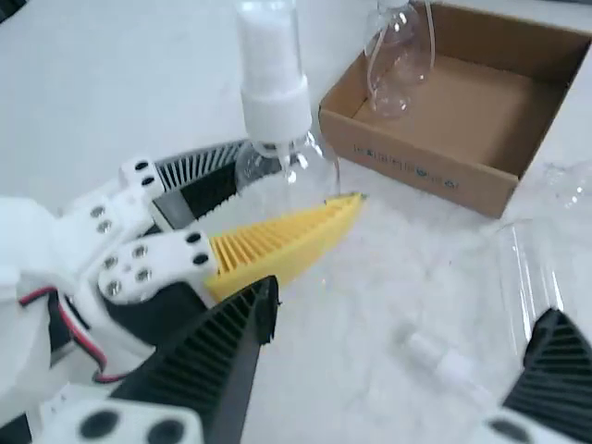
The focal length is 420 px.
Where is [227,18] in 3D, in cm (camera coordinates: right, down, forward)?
(-9.1, -24.0, 49.5)

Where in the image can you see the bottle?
[278, 149]

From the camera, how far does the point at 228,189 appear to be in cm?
19.3

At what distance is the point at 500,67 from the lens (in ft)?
1.204

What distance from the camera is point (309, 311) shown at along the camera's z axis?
12.01 inches

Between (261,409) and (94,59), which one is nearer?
(261,409)

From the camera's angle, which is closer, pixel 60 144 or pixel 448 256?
pixel 448 256

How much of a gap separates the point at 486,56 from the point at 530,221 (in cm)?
15.7

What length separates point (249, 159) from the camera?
176mm

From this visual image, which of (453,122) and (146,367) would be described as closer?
(146,367)

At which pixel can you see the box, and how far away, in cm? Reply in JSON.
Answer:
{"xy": [481, 103], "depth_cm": 36.1}

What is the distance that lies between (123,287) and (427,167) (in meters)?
0.230

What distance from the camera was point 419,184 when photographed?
1.076ft

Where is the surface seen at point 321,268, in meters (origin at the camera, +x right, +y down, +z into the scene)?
(0.013, 0.036, 0.319)

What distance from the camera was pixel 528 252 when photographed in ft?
0.967

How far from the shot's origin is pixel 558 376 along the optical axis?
3.36 inches

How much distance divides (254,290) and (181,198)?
3.13 inches

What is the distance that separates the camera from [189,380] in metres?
0.088

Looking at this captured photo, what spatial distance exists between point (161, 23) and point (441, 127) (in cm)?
37.1
